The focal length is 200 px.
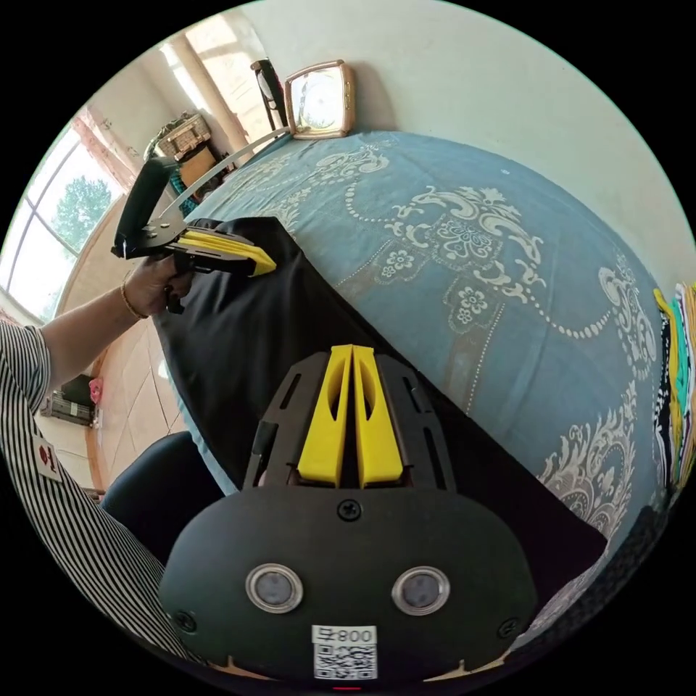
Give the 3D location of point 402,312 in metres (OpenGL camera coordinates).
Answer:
(0.075, 0.061, -0.288)

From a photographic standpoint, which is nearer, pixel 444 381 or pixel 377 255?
pixel 444 381

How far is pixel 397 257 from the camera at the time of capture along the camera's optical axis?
32.4 cm

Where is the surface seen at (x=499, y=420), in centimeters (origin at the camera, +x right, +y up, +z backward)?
(18.9, -8.4, -21.0)

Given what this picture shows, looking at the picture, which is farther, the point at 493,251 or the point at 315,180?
the point at 315,180

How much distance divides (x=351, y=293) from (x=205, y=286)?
34.0 centimetres

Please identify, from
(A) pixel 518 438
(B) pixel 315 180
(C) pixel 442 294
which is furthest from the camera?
(B) pixel 315 180

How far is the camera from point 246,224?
0.368 meters

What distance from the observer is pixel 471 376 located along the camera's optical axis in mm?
237

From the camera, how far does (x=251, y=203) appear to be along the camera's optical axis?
53.6cm

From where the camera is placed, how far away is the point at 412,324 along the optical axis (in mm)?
278

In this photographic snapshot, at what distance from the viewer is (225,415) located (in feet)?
0.876

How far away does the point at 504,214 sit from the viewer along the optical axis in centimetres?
30.7

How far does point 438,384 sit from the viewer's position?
24.3cm

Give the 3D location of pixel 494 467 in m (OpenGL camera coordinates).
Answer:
(0.176, -0.138, -0.187)

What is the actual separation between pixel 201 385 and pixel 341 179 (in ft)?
2.056

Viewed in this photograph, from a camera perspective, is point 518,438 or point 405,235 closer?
point 518,438

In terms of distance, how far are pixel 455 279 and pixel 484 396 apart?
0.184 metres

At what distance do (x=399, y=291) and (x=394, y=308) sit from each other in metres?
0.031

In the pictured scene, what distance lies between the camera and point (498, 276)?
27.2 cm

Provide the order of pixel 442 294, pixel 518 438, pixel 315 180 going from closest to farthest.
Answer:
pixel 518 438
pixel 442 294
pixel 315 180

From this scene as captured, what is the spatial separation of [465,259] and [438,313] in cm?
12.8

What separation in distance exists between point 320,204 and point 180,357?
0.480 metres
